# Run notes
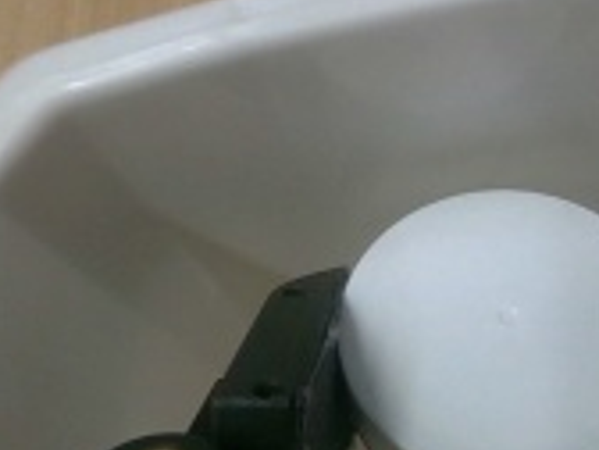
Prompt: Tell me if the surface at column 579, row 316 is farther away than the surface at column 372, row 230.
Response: No

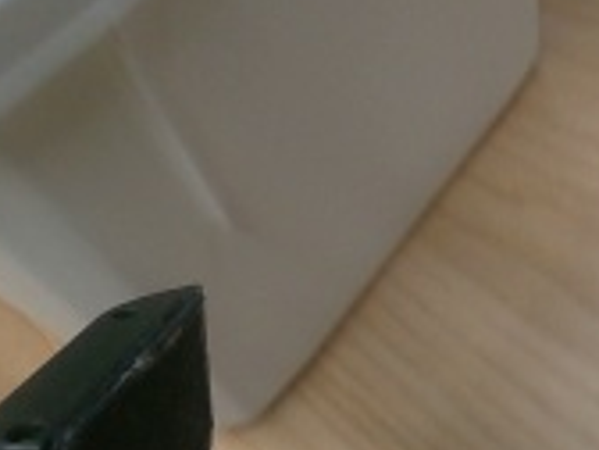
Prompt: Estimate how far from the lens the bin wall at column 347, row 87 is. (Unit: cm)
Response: 17.2

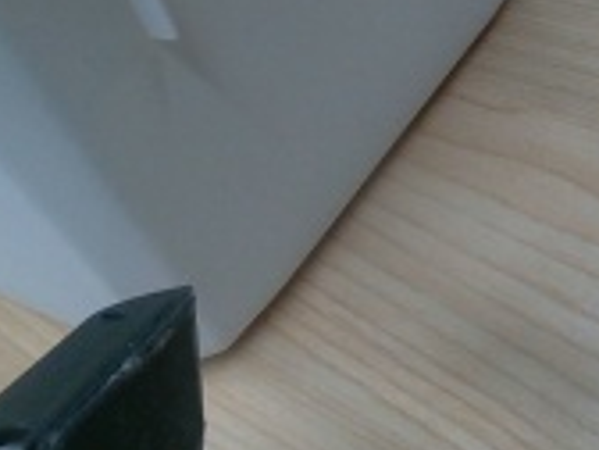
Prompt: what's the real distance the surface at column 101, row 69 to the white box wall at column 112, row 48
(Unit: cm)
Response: 0.4

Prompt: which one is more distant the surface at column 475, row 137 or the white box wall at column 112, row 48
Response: surface at column 475, row 137

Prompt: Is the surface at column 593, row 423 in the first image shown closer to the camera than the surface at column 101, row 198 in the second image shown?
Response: Yes

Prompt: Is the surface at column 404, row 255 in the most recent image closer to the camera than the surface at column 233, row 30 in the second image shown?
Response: No

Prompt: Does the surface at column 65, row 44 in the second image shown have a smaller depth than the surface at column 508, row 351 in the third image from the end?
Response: No

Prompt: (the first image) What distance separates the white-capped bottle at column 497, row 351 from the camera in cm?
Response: 7.7

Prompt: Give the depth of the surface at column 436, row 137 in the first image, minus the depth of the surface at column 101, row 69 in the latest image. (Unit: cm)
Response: -3.7

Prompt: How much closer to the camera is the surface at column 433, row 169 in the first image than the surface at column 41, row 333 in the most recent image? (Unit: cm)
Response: 10.1

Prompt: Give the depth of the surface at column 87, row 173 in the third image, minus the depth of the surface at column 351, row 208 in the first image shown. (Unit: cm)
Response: 2.6

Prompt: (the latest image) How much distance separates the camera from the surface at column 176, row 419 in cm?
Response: 9.1

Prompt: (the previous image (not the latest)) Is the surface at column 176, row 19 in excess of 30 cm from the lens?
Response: No

